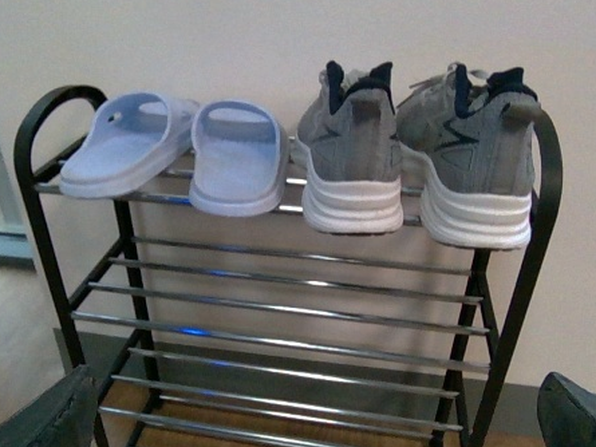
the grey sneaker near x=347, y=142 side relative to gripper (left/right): Right.
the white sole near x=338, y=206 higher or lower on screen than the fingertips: Higher.
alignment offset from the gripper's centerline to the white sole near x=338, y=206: 4.1 centimeters to the right, then 10.3 centimeters down.
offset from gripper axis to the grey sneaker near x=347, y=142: 4.6 centimeters to the right, then 5.3 centimeters down.
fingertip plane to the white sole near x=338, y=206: 31.8 centimeters.
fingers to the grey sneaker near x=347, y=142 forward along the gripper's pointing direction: 32.4 centimeters.
